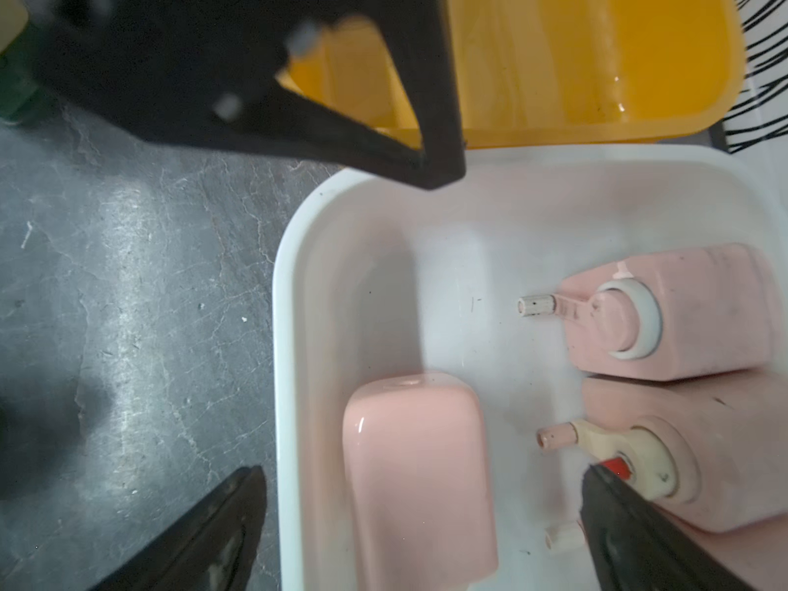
Is the claw currently positioned right of the white storage box at (404,269)? Return a boolean.
True

With respect to the end pink sharpener at (414,425), where is the white storage box at (404,269) in depth from the camera: closer or farther?
Farther

Up or down in the image: which way must the white storage box at (404,269) move to reach the end pink sharpener at (414,425)?
Down

